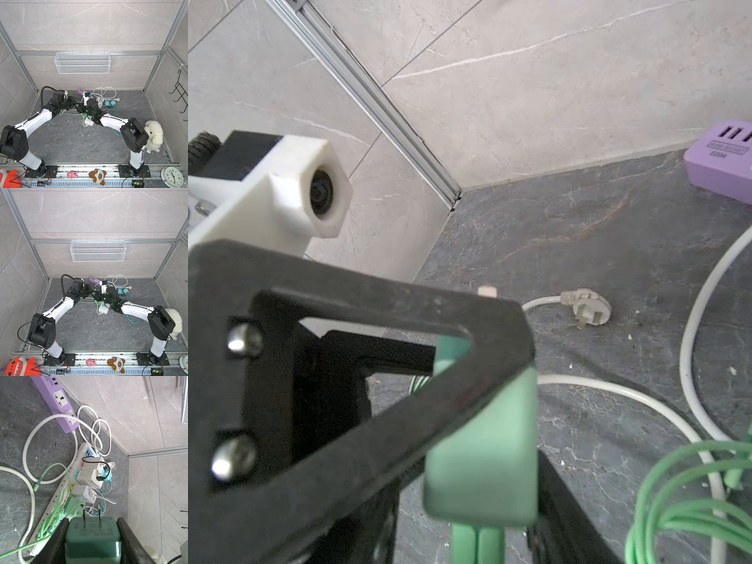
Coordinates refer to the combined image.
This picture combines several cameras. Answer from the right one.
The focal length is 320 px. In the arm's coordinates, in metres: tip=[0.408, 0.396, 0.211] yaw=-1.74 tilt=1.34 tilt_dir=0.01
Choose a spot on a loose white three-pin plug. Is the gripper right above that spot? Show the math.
Loose white three-pin plug: at (587, 309)
Where the gripper would land: (643, 553)
Error right in the picture ≈ 0.024 m (measured in the arm's xy plane; from this camera angle, the point appears left of the landing spot)
Error up in the picture ≈ 0.164 m
Picture right, in the arm's axes = (cos(yaw), sin(yaw)) = (cos(-1.74), sin(-1.74)) = (-0.168, -0.986)
Picture up, in the arm's axes = (-sin(yaw), cos(yaw)) = (0.986, -0.168)
Move = error right × picture right + error up × picture up = 0.024 × (-0.168, -0.986) + 0.164 × (0.986, -0.168) = (0.158, -0.051) m
New position = tip + move = (0.408, 0.396) + (0.158, -0.051) = (0.566, 0.345) m
Length of the move = √(0.158² + (-0.051)²) = 0.166 m
Lined up (within 0.02 m)? 0.166 ≥ 0.02, so no
